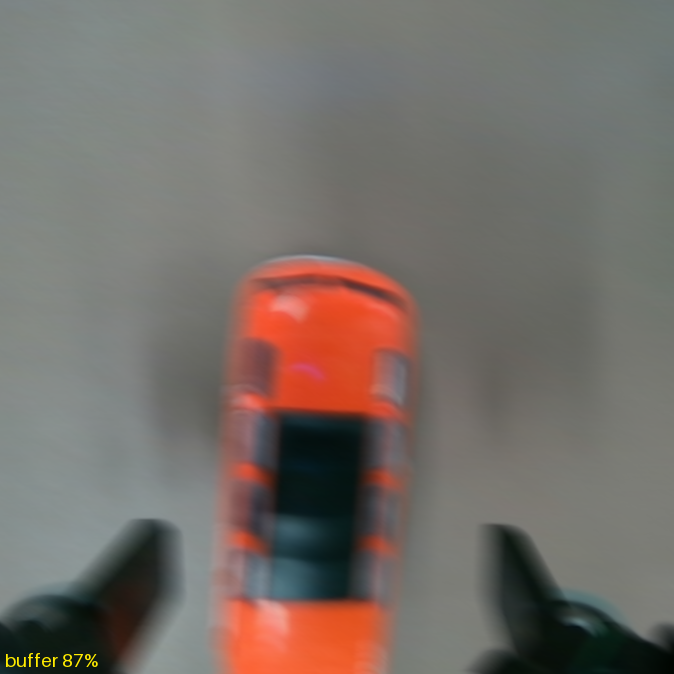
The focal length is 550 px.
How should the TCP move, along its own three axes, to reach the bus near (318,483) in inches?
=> Left: 0.2 in, then up: 0.7 in, then back: 0.1 in
